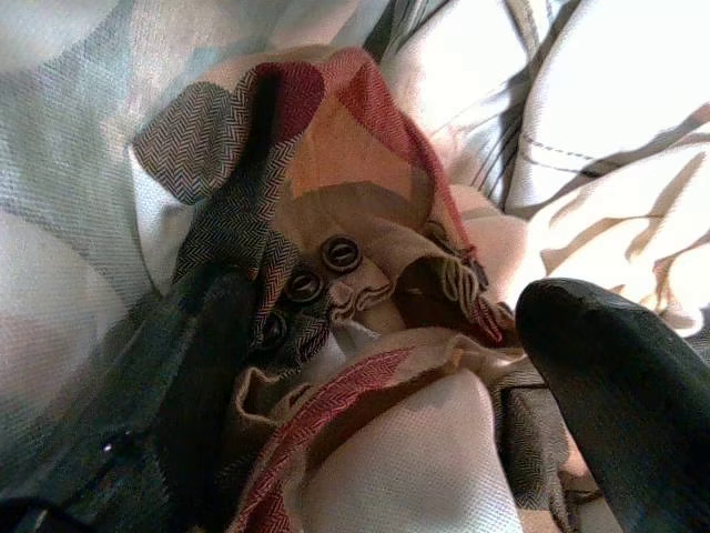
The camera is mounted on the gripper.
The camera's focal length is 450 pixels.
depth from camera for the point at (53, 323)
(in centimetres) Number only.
7.9
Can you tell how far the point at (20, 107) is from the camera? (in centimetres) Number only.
7.5
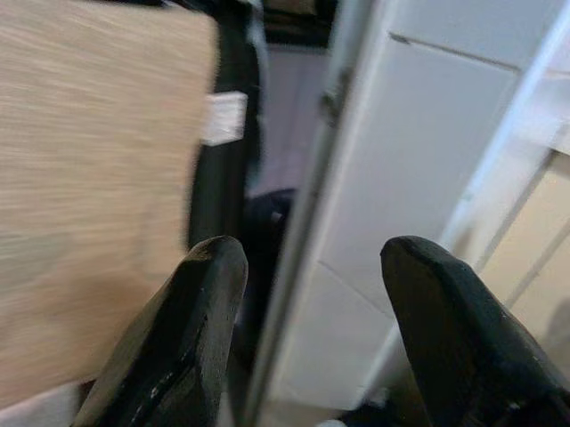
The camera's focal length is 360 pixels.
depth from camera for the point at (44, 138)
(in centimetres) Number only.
23.9
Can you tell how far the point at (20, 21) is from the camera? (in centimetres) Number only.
21.0
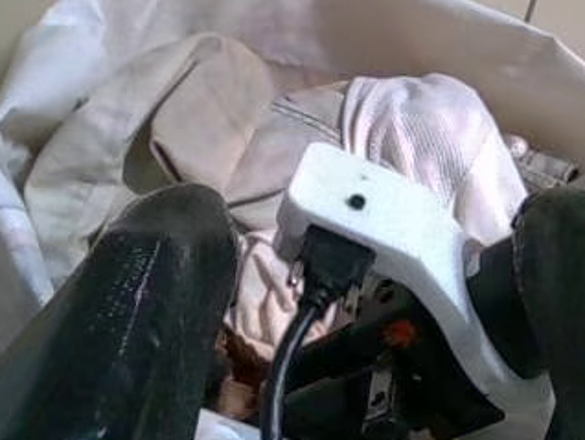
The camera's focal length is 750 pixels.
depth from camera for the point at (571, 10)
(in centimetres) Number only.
63.1
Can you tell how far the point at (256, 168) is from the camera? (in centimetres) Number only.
41.9
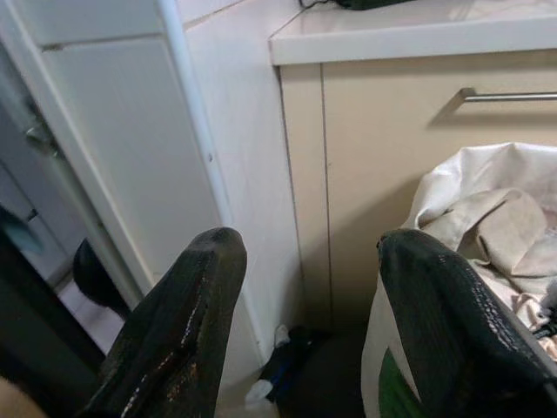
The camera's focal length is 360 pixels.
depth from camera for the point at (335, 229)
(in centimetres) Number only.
62.7
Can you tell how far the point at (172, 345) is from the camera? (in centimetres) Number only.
5.8
